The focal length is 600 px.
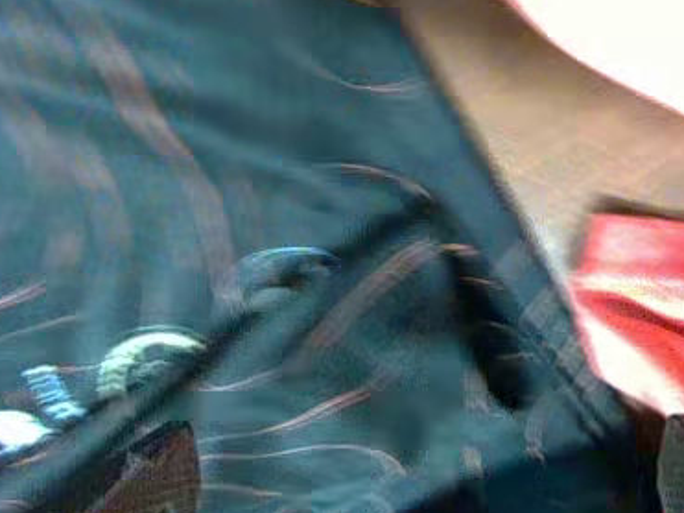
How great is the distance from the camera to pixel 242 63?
0.534 feet

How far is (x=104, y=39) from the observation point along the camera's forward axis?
169 millimetres

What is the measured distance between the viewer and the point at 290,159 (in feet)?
0.552

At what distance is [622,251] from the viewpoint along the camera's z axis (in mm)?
148

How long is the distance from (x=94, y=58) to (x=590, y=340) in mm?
155

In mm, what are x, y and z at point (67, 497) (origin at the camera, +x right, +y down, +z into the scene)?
(-32, 29, 76)

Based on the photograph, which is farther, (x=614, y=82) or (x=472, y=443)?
(x=472, y=443)

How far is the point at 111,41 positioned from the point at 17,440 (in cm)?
14.0

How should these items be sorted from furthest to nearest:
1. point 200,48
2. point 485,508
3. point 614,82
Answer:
1. point 485,508
2. point 200,48
3. point 614,82

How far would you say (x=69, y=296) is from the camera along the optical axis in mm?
198

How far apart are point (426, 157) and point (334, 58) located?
35 mm

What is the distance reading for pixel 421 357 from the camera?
0.178 metres

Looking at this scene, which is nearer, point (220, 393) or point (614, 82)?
point (614, 82)

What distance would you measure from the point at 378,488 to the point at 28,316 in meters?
0.124

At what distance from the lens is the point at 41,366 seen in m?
0.209

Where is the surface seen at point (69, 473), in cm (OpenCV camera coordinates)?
(-9.3, 7.5, 22.1)

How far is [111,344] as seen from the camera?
200 mm

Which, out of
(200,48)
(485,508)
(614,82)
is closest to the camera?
(614,82)

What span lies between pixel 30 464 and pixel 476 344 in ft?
0.529

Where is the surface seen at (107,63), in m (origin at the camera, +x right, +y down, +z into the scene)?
(-0.063, -0.052, 0.171)

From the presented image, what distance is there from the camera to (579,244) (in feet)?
0.516

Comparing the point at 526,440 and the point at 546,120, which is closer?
the point at 546,120

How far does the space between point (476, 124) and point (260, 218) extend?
2.61 inches
